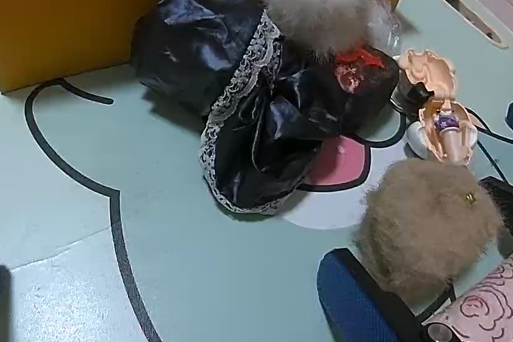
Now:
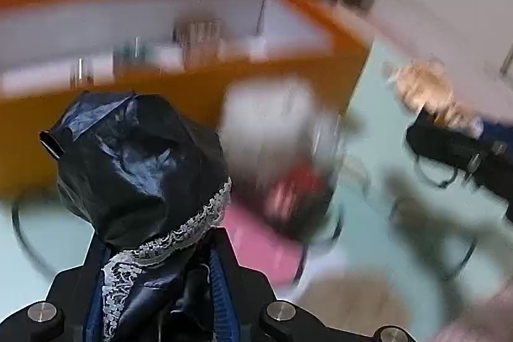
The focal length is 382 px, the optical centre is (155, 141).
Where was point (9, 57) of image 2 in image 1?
out of view
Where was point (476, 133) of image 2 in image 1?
moved
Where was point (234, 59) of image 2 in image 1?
out of view
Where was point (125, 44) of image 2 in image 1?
out of view
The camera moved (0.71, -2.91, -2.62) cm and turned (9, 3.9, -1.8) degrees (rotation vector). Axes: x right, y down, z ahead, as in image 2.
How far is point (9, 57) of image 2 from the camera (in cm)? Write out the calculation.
In image 1: out of view, so can't triangulate
Depth by eye ~ 25.7 cm
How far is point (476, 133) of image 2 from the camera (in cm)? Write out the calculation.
In image 1: it moved, so can't triangulate
Depth by eye ~ 12.4 cm
